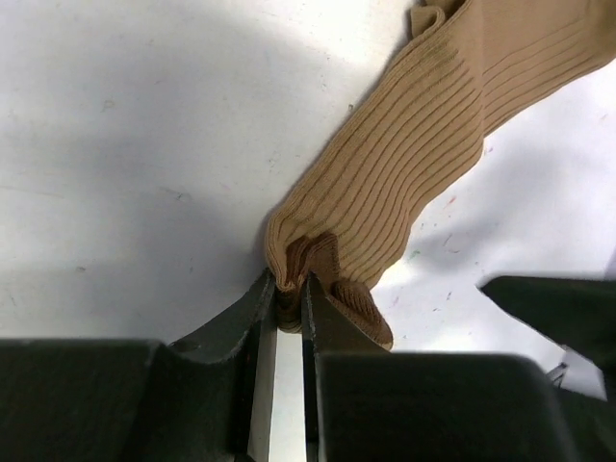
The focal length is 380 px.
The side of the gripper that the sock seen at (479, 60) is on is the right.
